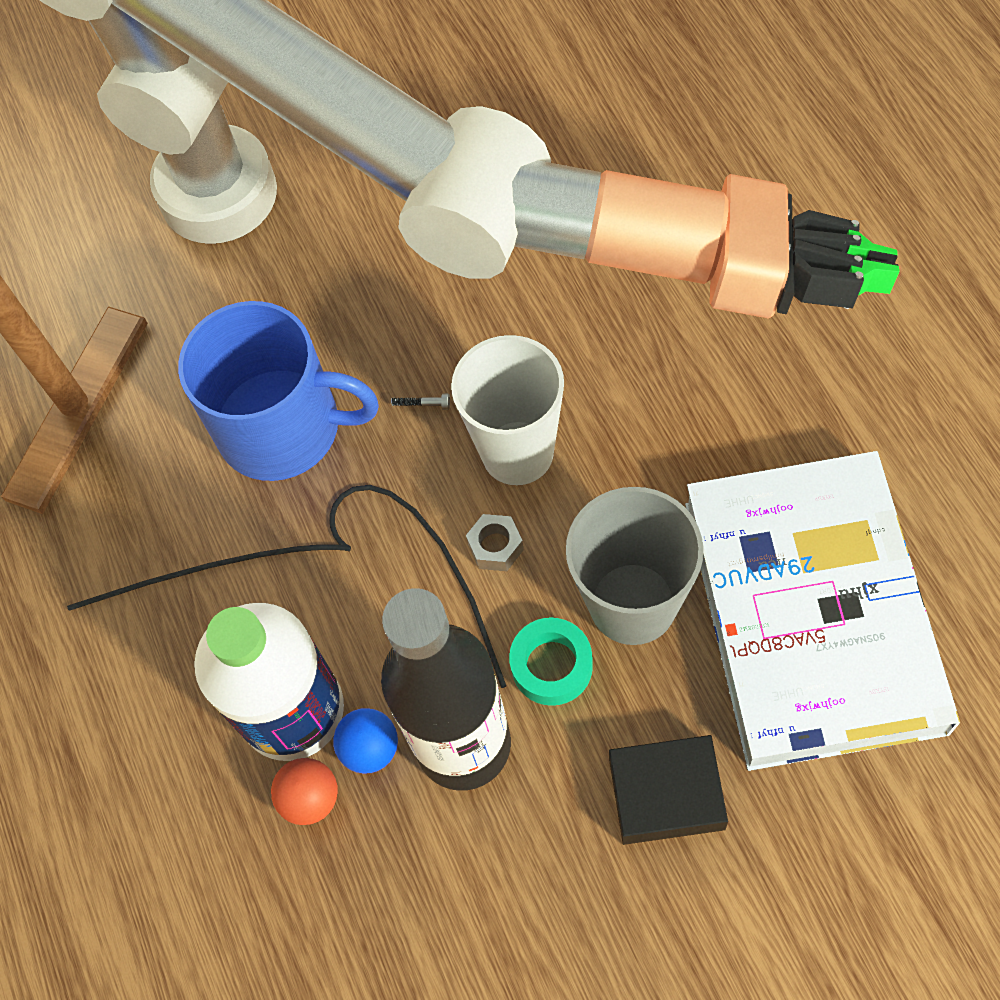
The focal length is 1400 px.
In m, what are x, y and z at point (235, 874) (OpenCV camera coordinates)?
(-0.160, 0.227, 0.849)

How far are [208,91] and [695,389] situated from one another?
38.2 cm

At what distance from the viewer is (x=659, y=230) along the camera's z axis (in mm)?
801

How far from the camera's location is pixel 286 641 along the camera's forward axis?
0.784m

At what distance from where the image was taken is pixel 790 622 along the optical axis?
2.809 ft

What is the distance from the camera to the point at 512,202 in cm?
80.1

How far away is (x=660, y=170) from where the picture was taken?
3.411 feet

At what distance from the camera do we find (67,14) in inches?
33.54

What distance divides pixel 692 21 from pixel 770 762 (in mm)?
587

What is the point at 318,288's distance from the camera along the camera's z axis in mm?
1020

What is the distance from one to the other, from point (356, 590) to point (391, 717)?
0.090 meters

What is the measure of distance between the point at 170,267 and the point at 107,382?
107 mm

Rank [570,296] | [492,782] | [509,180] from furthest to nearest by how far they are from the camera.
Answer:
[570,296], [492,782], [509,180]

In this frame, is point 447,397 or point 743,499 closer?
point 743,499

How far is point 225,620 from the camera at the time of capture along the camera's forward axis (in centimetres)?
76.0

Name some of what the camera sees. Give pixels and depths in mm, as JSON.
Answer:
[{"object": "bottle", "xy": [269, 680], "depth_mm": 775}]

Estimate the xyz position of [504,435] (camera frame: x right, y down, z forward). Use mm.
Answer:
(3, -39, 853)

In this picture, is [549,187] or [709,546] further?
[709,546]
